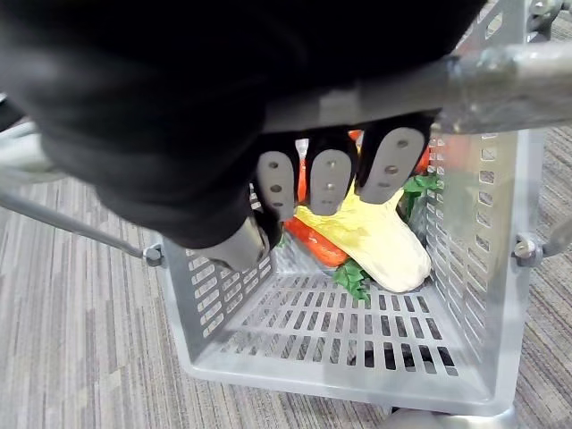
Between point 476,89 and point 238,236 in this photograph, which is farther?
point 238,236

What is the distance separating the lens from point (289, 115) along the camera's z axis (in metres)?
0.067

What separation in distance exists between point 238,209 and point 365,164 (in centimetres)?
4.5

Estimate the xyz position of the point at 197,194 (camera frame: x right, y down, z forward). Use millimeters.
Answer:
(-18, -7, 60)

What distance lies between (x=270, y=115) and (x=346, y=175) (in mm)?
33

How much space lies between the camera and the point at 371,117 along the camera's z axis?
0.068 meters

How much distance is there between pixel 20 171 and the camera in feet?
0.231

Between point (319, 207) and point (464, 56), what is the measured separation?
0.196 feet

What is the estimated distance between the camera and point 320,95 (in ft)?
0.209

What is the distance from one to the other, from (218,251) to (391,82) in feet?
0.214

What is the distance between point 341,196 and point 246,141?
48mm

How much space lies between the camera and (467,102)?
0.061 m

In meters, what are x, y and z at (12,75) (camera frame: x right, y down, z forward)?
(-0.040, -0.022, 0.039)

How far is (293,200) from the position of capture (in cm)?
9.8

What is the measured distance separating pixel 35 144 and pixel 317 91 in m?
0.067

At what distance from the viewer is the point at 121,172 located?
0.053 metres

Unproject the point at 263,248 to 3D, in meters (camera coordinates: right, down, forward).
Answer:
(-0.006, 0.009, 0.104)

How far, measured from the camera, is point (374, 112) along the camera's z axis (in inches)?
2.61

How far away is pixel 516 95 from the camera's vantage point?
2.30 inches

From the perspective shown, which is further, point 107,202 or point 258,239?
point 258,239
